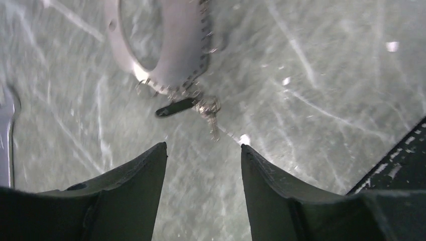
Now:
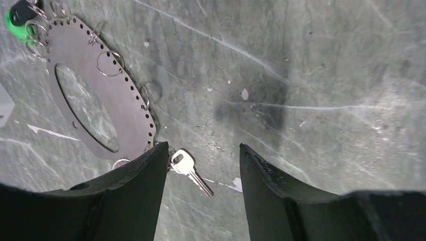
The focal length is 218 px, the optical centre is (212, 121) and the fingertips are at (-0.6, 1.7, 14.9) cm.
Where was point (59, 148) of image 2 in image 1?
[70, 36]
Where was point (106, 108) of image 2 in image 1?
[163, 30]
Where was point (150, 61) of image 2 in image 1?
[231, 20]
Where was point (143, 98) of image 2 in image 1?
[209, 42]
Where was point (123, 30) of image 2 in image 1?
out of view
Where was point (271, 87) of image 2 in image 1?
[304, 86]
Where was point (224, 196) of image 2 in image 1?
[226, 145]
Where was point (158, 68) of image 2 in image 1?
[234, 30]
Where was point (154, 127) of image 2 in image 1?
[203, 69]
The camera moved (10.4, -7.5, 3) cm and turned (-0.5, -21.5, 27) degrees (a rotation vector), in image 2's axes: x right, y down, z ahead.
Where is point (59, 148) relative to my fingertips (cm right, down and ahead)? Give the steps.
Match in image 1: (70, 36)
Lens distortion: small
Corrected for the turn = (70, 36) rotated by (0.5, 21.5, -27) degrees = (146, 93)
Parallax in x = 146 - 59 = 87 px
Pixels from centre = 146 - 212 = -66 px
Depth = (focal length · move right - pixels from centre · move ahead) / parallax = (218 · 10.4 - (-66) · 3) / 87 = (2267.2 - (-198)) / 87 = 2465.2 / 87 = 28.3 cm
Right of the camera ≈ -20.1 cm
Down from the camera ≈ 3.6 cm
From the fingertips = (right, down, depth) - fingertips = (-20.1, 3.6, 28.3) - (-0.6, 1.7, 14.9) = (-19.5, 1.9, 13.4) cm
If I closed now, would that point be between the fingertips? no
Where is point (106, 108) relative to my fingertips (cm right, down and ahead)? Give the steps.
Match in image 1: (163, 30)
Lens distortion: small
Corrected for the turn = (163, 30) rotated by (0.5, 21.5, -27) degrees = (208, 44)
Parallax in x = 208 - 106 = 102 px
Pixels from centre = 208 - 212 = -4 px
Depth = (focal length · move right - pixels from centre · move ahead) / parallax = (218 · 10.4 - (-4) · 3) / 102 = (2267.2 - (-12)) / 102 = 2279.2 / 102 = 22.3 cm
Right of the camera = (x - centre x) · depth / focal length = (106 - 212) · 22.3 / 218 = -10.8 cm
Down from the camera = (y - centre y) · depth / focal length = (108 - 121) · 22.3 / 218 = -1.3 cm
From the fingertips = (right, down, depth) - fingertips = (-10.8, -1.3, 22.3) - (-0.6, 1.7, 14.9) = (-10.2, -3.0, 7.4) cm
If I closed now, would that point be between the fingertips? no
